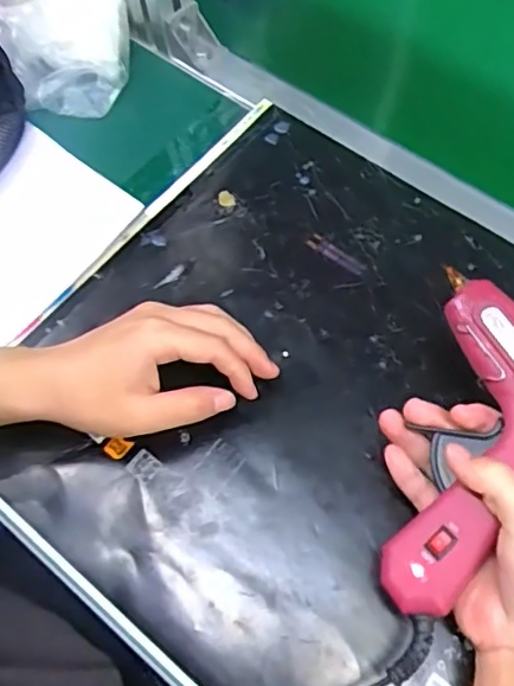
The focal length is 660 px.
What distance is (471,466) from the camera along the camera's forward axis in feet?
1.10

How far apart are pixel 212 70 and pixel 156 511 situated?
379mm

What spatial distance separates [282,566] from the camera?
0.40m

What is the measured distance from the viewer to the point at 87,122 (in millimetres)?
554

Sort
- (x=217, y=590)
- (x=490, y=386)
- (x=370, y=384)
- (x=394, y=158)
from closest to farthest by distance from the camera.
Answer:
(x=490, y=386), (x=217, y=590), (x=370, y=384), (x=394, y=158)

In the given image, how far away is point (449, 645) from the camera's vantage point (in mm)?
382

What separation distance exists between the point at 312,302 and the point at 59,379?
0.18 m

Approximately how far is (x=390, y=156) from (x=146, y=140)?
20.4 cm

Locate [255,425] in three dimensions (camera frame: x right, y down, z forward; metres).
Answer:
(-0.001, 0.054, 0.439)

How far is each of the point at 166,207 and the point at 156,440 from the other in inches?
7.28

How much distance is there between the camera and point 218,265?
49.0cm

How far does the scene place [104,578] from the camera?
16.15 inches

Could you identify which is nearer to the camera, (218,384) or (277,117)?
(218,384)

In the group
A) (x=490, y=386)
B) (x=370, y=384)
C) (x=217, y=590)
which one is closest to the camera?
(x=490, y=386)

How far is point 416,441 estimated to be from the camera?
389mm

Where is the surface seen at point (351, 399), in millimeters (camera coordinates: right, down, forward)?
(63, 37, 441)

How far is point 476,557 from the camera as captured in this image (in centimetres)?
33.7

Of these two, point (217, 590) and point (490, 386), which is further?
point (217, 590)

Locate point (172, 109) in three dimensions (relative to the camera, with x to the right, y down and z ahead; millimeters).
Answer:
(-74, -203, 562)

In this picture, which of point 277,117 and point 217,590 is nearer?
point 217,590

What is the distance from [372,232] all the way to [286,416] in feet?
0.52

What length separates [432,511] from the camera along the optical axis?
352 mm

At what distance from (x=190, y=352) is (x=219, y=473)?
0.281 feet
